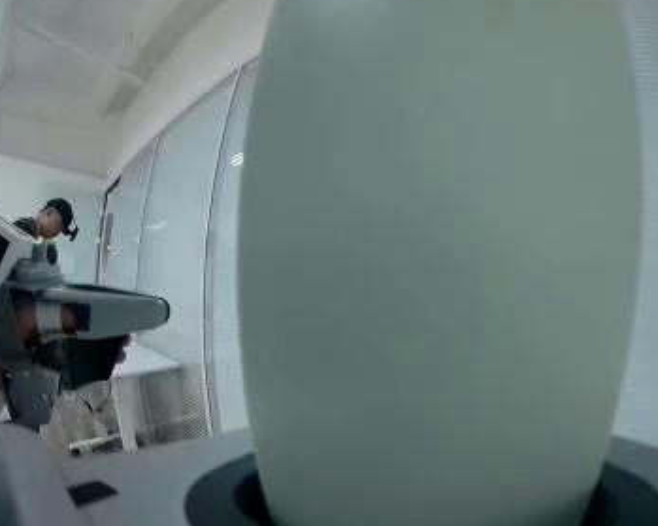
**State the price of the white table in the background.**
Can't tell from the photo.

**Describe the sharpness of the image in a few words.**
Somewhat soft and slightly blurry.

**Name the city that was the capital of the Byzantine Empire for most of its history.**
Constantinople was the capital of the Byzantine Empire for most of its history.

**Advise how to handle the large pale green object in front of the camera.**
Grip it gently and evenly on both sides, and keep it steady while moving it.

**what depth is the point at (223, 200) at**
From where the picture was taken, the point at (223, 200) is about 1.32 m away.

